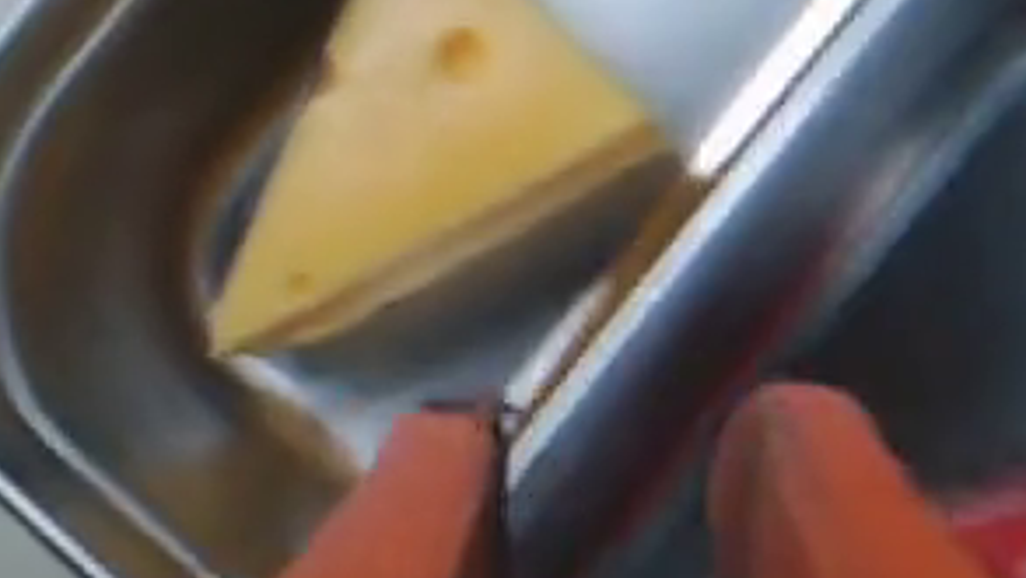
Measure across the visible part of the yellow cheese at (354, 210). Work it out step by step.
True size ≈ 6.7 cm
Endpoints: (217, 351), (545, 14)
Size in the image = √((545 - 217)² + (351 - 14)²) = 470 px
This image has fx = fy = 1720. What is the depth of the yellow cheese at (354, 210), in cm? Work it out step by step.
Depth = focal length × true size / size in the image = 1720 × 6.7 / 470 = 24.5 cm
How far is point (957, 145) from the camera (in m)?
0.267
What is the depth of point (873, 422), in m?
0.264
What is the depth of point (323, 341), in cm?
27.5
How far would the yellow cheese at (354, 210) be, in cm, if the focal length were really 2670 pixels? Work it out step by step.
Depth = focal length × true size / size in the image = 2670 × 6.7 / 470 = 38.1 cm
